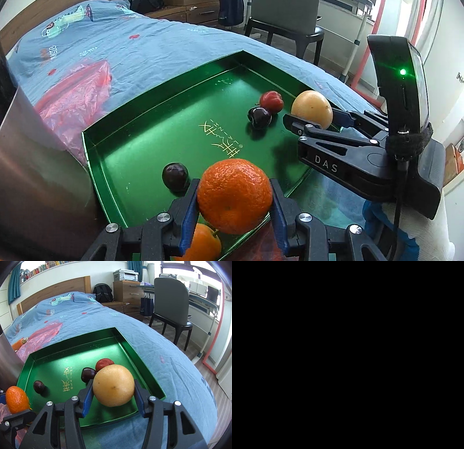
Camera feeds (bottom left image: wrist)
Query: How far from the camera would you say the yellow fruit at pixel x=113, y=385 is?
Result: about 8.5 centimetres
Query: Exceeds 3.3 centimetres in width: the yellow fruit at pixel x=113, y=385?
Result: yes
